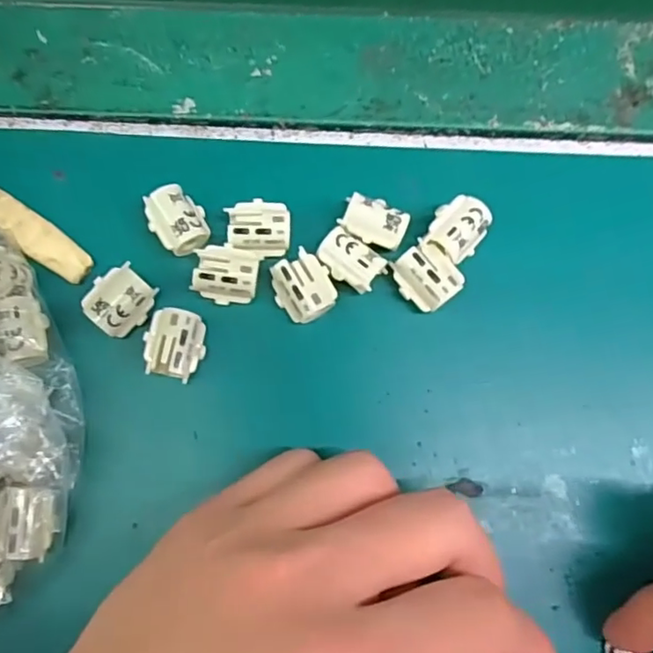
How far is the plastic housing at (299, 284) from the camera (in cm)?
20.1
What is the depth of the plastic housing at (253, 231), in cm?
20.5
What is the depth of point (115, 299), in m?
0.194
